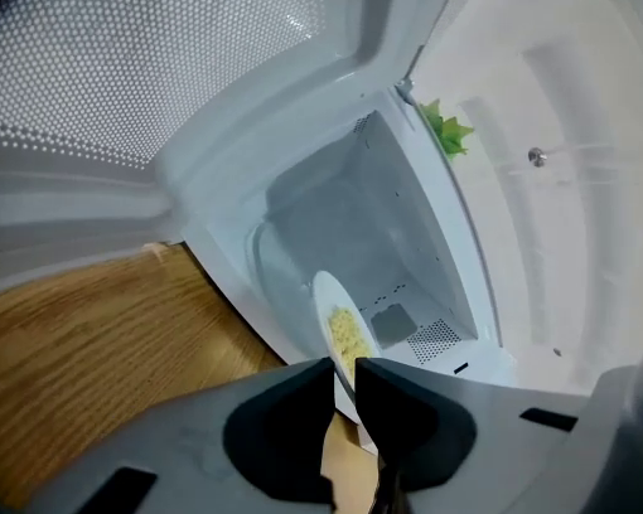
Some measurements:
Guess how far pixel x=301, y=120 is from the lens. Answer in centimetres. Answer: 11.6 cm or so.
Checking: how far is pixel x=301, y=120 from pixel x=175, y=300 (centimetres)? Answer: They're about 17.4 cm apart.
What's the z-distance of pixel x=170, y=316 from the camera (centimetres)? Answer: I'd estimate 13.0 cm.
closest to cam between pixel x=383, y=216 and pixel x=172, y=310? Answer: I'd say pixel x=172, y=310.
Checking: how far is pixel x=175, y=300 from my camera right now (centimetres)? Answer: I'd estimate 14.4 cm.
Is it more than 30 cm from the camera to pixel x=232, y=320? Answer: No.
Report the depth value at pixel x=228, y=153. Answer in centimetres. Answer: The depth is 11.4 cm.
